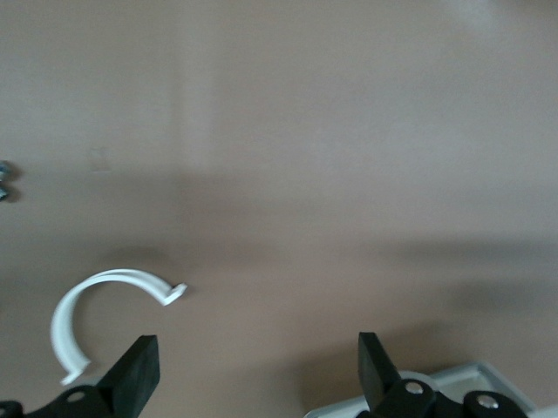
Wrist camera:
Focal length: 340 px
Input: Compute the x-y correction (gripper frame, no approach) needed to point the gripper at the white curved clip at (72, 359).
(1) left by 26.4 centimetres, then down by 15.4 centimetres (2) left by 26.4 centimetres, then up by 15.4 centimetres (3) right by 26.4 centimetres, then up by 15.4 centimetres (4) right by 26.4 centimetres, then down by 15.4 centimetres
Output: (1) left by 26.4 centimetres, then down by 15.4 centimetres
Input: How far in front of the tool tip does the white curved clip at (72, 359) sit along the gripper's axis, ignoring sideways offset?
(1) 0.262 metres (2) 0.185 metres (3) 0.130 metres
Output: (1) 0.262 metres
